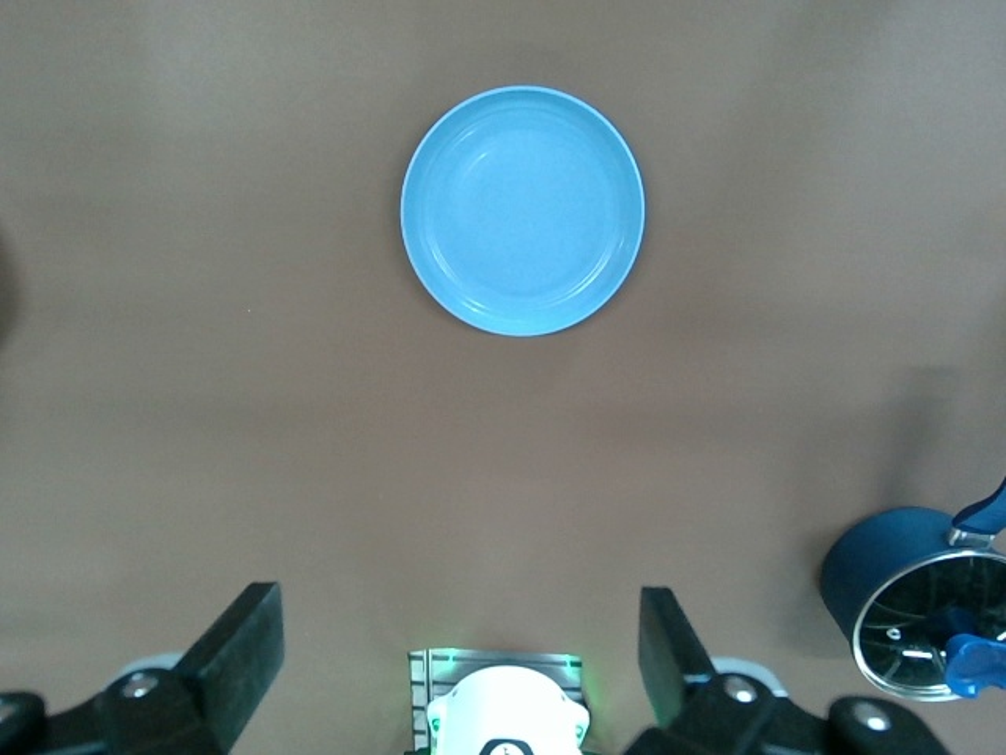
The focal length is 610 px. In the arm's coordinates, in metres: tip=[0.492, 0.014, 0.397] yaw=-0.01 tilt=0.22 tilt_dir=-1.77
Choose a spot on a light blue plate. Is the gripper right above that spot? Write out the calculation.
Light blue plate: at (522, 209)
Spot straight below the gripper: (507, 303)
Gap right in the picture ≈ 0.014 m
Gap up in the picture ≈ 0.079 m
Picture right, in the arm's axes = (cos(yaw), sin(yaw)) = (cos(-0.01), sin(-0.01)) = (1.000, -0.010)
Picture up, in the arm's axes = (-sin(yaw), cos(yaw)) = (0.010, 1.000)
Move = gap right · picture right + gap up · picture up = 0.014 · (1.000, -0.010) + 0.079 · (0.010, 1.000) = (0.015, 0.079) m
New position = tip + move = (0.492, 0.014) + (0.015, 0.079) = (0.507, 0.093) m
Length of the move = √(0.015² + 0.079²) = 0.080 m
Lined up (within 0.02 m)? 0.080 ≥ 0.02, so no
